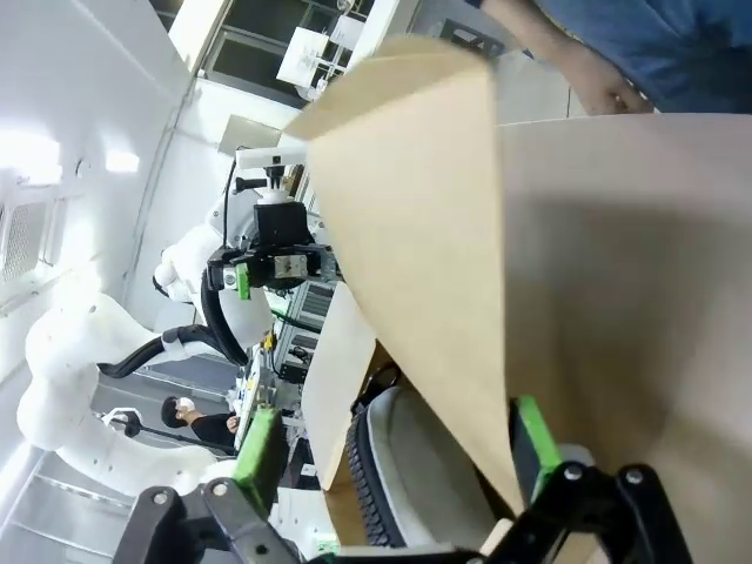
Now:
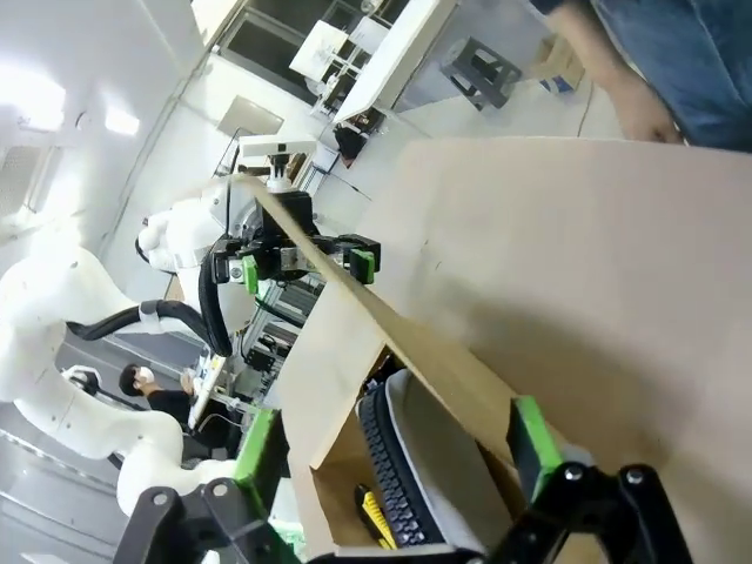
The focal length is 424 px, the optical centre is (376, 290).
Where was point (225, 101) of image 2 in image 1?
[220, 123]
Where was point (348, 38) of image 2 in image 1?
[329, 39]
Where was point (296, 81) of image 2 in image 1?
[287, 91]
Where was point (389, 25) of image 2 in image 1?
[365, 19]
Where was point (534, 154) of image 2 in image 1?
[499, 143]
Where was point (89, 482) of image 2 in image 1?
hidden
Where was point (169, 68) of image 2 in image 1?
[159, 101]
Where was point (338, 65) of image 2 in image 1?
[325, 67]
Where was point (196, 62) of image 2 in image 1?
[185, 89]
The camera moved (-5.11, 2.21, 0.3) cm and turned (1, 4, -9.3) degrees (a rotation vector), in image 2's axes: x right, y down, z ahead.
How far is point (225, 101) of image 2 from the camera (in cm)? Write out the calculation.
In image 1: (220, 123)
Lens distortion: too large to triangulate
Depth ≈ 520.1 cm
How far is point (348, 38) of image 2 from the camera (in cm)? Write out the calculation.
In image 1: (329, 39)
Lens distortion: too large to triangulate
Depth ≈ 403.0 cm
